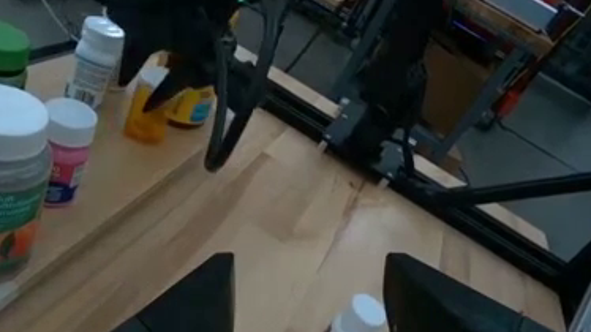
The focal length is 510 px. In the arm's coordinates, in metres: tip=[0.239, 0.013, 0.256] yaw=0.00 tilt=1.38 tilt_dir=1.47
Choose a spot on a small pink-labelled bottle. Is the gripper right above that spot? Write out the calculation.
Small pink-labelled bottle: at (68, 152)
Spot straight below the gripper: below the image
Error right in the image ~ -0.094 m
Error up in the image ~ 0.246 m
Image right, in the arm's axes = (cos(yaw), sin(yaw)) = (cos(0.00), sin(0.00)) = (1.000, 0.000)
Image up, in the arm's axes = (-sin(yaw), cos(yaw)) = (0.000, 1.000)
Move = error right * image right + error up * image up = -0.094 * (1.000, 0.000) + 0.246 * (0.000, 1.000) = (-0.094, 0.246) m
Target = tip + move = (0.239, 0.013) + (-0.094, 0.246) = (0.145, 0.259) m
Distance to move = sqrt((-0.094)**2 + 0.246**2) = 0.263 m
Lined up (within 0.02 m)? 0.263 >= 0.02, so no
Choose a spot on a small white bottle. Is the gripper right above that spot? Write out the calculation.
Small white bottle: at (97, 57)
Spot straight below the gripper: below the image
Error right in the image ~ -0.109 m
Error up in the image ~ 0.324 m
Image right, in the arm's axes = (cos(yaw), sin(yaw)) = (cos(0.00), sin(0.00)) = (1.000, 0.000)
Image up, in the arm's axes = (-sin(yaw), cos(yaw)) = (0.000, 1.000)
Move = error right * image right + error up * image up = -0.109 * (1.000, 0.000) + 0.324 * (0.000, 1.000) = (-0.109, 0.324) m
Target = tip + move = (0.239, 0.013) + (-0.109, 0.324) = (0.130, 0.337) m
Distance to move = sqrt((-0.109)**2 + 0.324**2) = 0.342 m
Lined up (within 0.02 m)? 0.342 >= 0.02, so no
